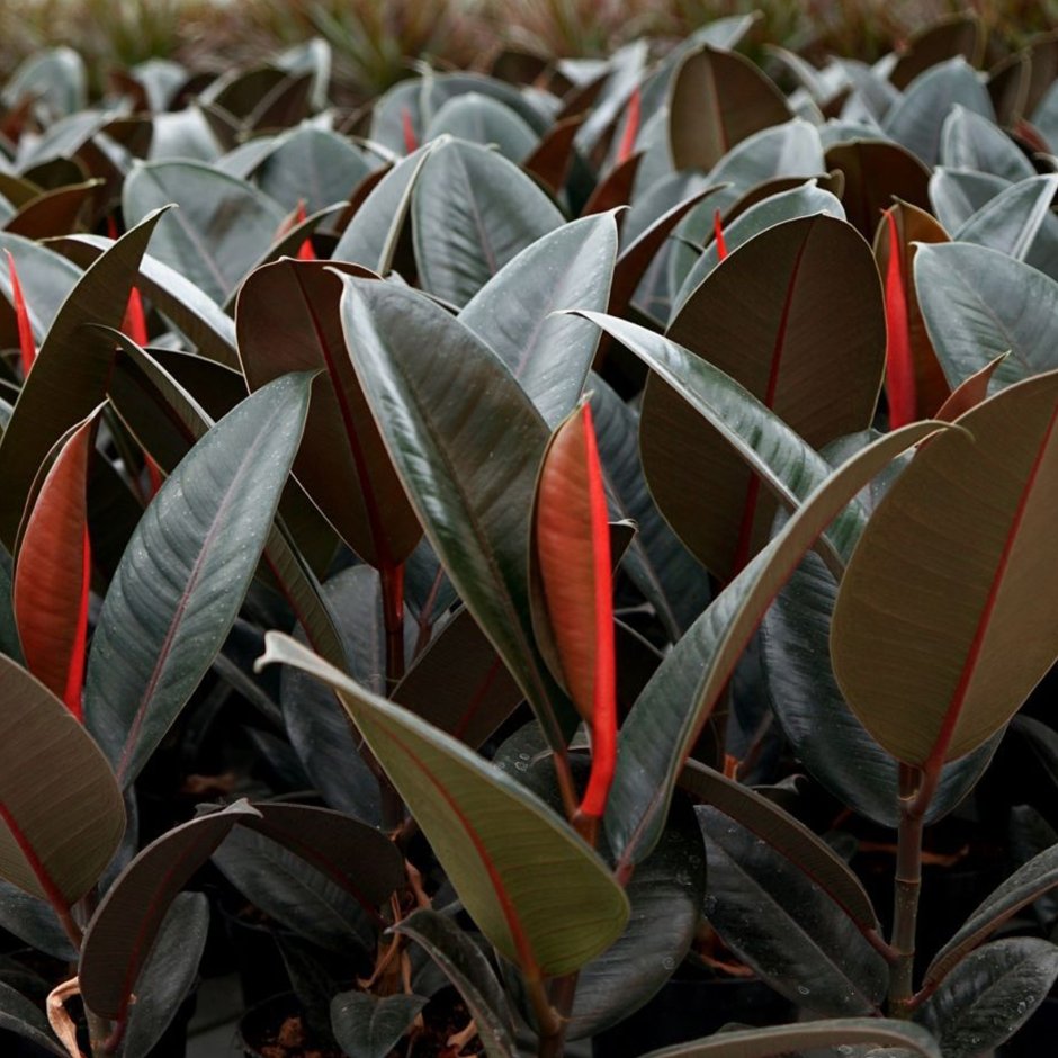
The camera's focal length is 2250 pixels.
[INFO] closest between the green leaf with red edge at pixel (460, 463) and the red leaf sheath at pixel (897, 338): green leaf with red edge
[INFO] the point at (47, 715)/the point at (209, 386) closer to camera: point at (47, 715)
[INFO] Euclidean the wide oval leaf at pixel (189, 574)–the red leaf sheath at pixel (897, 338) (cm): 35.9
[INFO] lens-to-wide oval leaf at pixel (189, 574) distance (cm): 97.6
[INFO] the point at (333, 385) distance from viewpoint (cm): 100.4
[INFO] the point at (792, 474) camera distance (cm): 93.4
